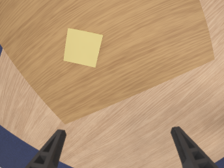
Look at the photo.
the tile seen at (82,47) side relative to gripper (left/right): Left.
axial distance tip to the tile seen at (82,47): 194 millimeters.
